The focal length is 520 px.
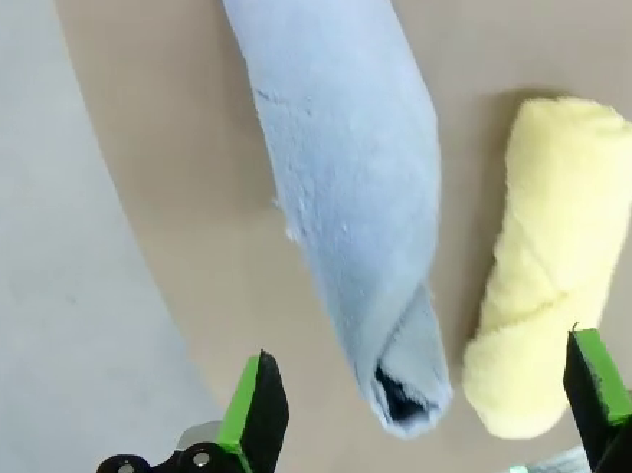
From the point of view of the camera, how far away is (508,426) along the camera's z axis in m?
0.34

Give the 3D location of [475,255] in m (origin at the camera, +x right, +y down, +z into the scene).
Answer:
(0.114, 0.014, 0.362)

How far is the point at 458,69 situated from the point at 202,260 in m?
0.20

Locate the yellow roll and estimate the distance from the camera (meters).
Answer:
(556, 258), 0.294 meters

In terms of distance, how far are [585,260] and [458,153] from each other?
10.7cm

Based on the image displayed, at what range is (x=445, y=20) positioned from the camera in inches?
11.44

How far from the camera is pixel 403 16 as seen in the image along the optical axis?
11.24 inches

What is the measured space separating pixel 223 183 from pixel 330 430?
22.0 cm

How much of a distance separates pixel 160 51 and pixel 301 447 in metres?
0.31

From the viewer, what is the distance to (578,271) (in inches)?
11.52

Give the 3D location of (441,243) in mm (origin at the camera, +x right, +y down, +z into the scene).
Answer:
(86, 5, 352)

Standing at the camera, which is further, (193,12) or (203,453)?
(193,12)

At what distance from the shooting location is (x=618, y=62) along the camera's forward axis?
0.32 meters

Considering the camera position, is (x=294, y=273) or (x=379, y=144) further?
(x=294, y=273)

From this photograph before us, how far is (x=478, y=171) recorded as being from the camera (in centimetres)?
33.6

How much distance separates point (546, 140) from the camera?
0.936 ft

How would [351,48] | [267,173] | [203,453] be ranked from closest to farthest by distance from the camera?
[203,453] → [351,48] → [267,173]

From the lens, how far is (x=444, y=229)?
1.142 feet

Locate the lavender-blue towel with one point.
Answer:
(340, 143)
